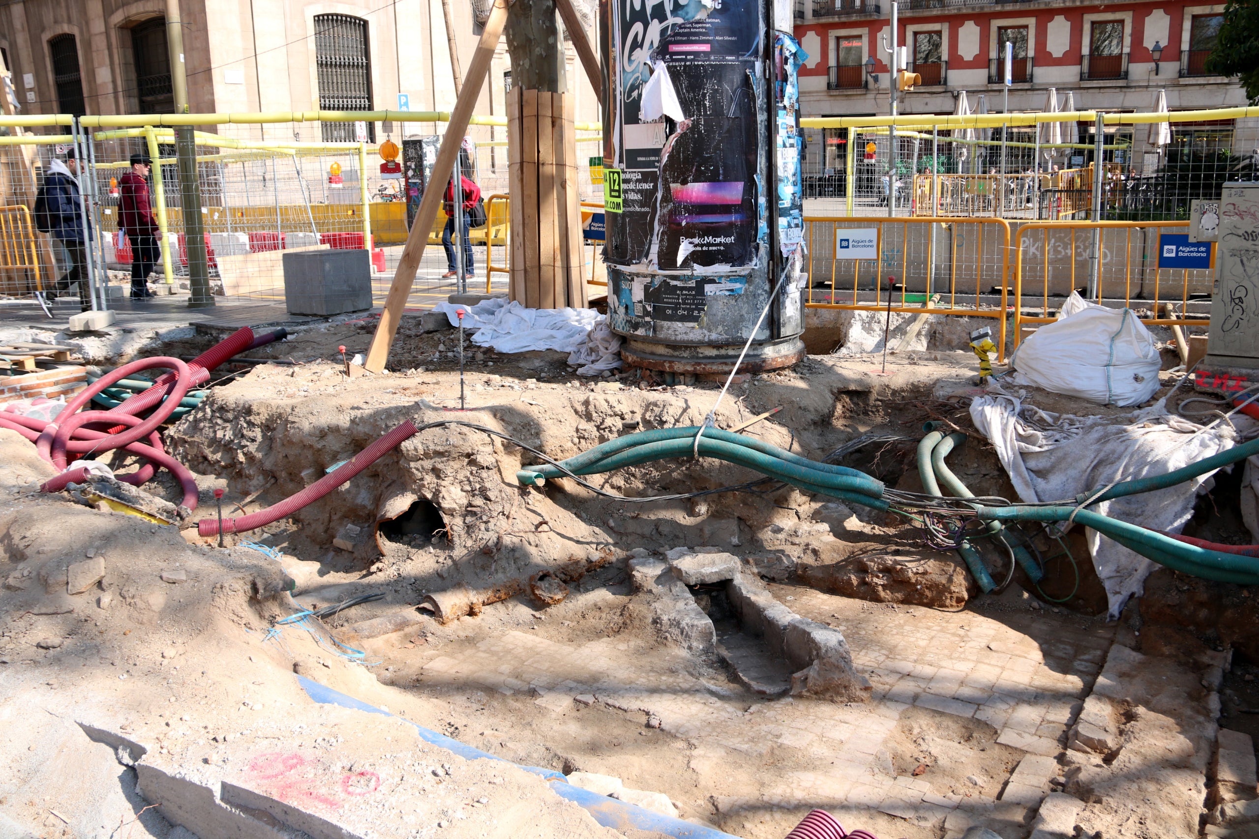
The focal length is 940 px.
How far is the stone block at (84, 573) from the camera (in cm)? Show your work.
Endpoints: (102, 557), (69, 594)
Actual size ≈ 22.0 cm
Size in pixels = √((102 − 69)² + (594 − 557)²) = 50 px
Distance = focal length × actual size / size in pixels = 940 × 22.0 / 50 = 413.6 cm
